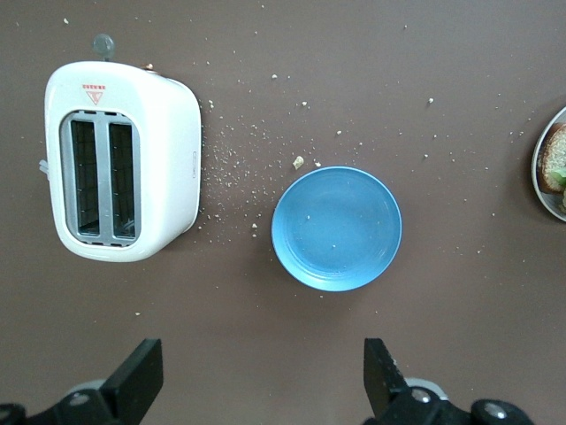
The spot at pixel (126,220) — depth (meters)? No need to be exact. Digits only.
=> 0.41
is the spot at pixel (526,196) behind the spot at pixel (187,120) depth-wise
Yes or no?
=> Yes.
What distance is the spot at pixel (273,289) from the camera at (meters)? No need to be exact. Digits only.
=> 0.57
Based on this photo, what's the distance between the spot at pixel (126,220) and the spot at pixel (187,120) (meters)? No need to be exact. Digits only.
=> 0.15
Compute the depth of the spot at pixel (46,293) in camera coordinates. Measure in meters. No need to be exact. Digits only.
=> 0.59
